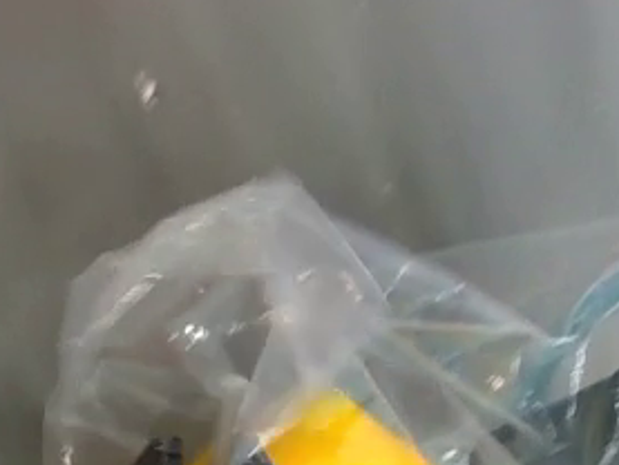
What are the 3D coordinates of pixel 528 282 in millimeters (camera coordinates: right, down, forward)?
(67, 16, 281)

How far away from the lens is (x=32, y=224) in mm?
161

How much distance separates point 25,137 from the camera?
0.525 feet

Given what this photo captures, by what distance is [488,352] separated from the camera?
0.229 meters

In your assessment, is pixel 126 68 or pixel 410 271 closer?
pixel 126 68

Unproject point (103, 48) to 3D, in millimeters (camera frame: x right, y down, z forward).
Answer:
(-40, -36, 172)

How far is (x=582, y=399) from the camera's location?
0.690 feet

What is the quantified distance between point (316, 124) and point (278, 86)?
15mm

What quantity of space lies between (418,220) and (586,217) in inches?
3.57

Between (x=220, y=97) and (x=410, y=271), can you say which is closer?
(x=220, y=97)

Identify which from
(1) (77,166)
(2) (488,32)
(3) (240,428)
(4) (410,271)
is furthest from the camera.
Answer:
(2) (488,32)

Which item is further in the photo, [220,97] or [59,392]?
[220,97]

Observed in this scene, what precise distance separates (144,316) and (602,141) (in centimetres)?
19.7

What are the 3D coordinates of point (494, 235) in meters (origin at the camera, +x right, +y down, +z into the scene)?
(0.054, 0.002, 0.271)

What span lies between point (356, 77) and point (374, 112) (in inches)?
0.43

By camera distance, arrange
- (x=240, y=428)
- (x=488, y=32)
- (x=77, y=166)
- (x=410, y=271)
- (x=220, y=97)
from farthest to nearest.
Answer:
(x=488, y=32), (x=410, y=271), (x=220, y=97), (x=77, y=166), (x=240, y=428)

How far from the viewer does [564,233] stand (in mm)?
299

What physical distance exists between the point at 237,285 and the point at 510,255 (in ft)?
0.384

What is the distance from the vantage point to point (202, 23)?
0.624 feet

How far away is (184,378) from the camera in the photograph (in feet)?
0.565

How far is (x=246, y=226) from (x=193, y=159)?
19 millimetres

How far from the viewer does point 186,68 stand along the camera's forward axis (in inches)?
7.37

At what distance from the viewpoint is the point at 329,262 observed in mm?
213
